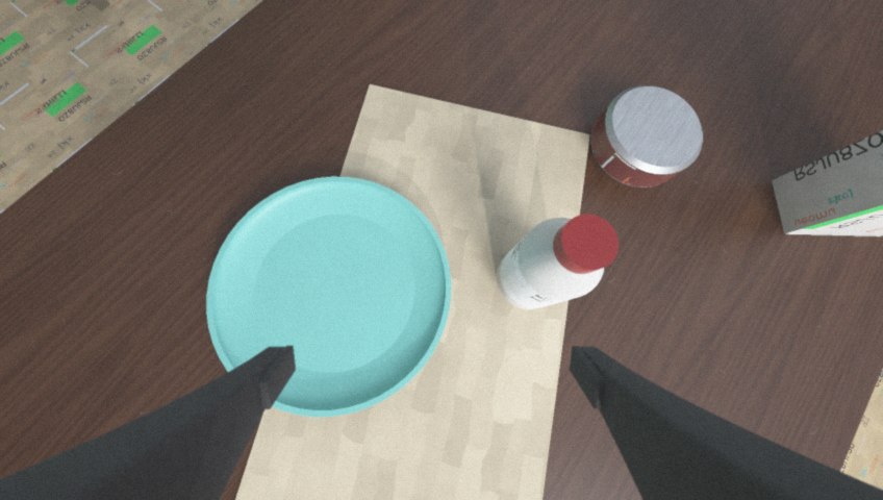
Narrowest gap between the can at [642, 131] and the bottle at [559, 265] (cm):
9.8
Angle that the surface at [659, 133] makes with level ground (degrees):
0
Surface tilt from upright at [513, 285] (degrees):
0
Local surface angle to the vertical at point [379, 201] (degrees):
66
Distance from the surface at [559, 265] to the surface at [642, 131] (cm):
18.0
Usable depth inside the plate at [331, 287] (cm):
1.2
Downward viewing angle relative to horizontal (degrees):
76
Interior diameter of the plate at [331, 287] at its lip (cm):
17.4
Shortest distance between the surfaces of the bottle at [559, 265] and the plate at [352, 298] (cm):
3.9
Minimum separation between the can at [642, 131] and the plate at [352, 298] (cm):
16.4
